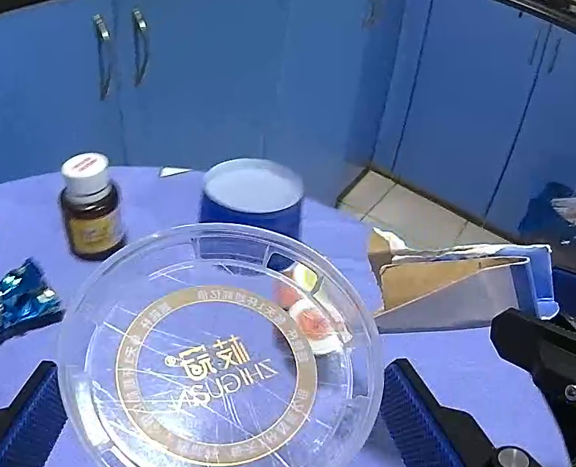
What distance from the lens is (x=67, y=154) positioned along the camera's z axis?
51.0 cm

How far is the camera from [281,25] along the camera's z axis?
76.9 centimetres

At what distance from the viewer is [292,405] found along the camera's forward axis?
0.117 metres

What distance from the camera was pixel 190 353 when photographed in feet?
0.397

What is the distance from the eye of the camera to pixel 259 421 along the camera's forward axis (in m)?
0.113

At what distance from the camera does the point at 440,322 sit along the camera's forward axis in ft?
0.502

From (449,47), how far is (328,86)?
0.520 meters

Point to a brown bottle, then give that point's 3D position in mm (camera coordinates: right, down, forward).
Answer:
(90, 217), at (-130, -12, 279)

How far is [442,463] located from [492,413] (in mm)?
206

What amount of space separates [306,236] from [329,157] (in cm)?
88.3

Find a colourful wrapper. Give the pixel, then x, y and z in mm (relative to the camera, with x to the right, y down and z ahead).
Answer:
[310, 308], at (7, 22, 134)

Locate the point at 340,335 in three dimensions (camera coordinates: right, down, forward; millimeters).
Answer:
(16, 29, 129)

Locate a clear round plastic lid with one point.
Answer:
[218,363]

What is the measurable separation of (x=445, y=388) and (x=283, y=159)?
2.644ft

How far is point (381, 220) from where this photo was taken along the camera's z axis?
4.668ft

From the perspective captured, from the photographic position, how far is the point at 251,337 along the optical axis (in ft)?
0.420

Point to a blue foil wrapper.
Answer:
[2,308]

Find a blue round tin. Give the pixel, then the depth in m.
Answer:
(253, 198), 0.297 m

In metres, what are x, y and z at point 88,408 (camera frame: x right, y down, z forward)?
(-0.051, 0.046, 0.103)

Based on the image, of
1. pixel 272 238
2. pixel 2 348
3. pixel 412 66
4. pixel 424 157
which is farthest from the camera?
pixel 424 157

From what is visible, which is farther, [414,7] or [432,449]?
[414,7]

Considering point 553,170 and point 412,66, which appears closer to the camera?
point 553,170
